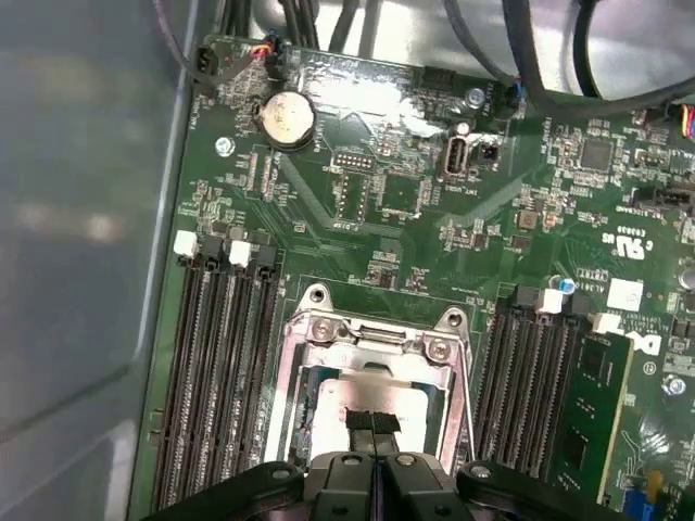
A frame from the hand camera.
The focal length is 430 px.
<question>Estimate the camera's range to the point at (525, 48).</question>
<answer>12.8cm</answer>
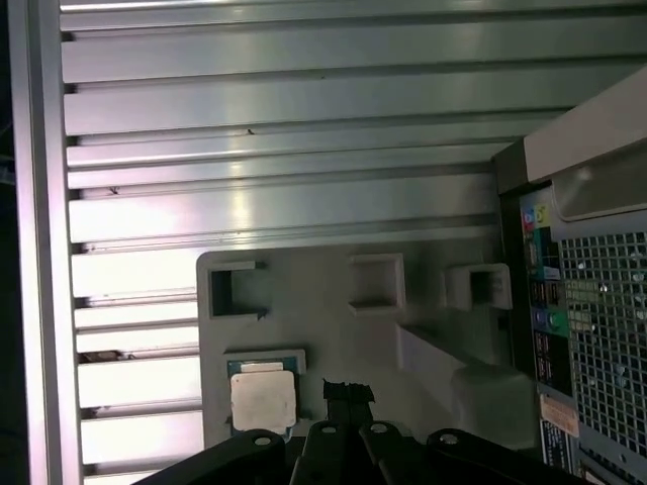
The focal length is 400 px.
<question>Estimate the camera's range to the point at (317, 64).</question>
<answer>30.4cm</answer>
